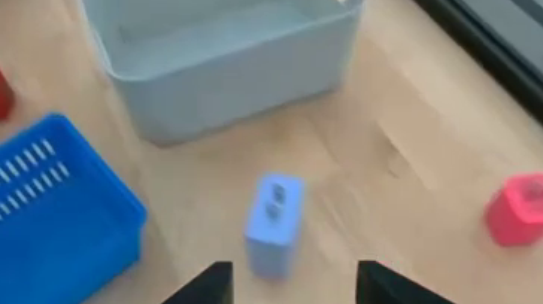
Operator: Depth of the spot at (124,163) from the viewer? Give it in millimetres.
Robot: About 370 millimetres from the camera.
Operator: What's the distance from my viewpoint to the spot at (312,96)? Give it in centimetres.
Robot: I'd say 40.7 centimetres.
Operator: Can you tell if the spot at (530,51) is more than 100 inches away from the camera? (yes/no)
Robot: no
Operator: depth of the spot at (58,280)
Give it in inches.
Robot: Estimated at 10.4 inches.
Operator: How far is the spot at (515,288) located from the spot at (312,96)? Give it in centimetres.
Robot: Best guess: 20.7 centimetres.
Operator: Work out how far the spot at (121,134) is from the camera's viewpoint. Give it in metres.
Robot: The spot at (121,134) sits about 0.386 metres away.
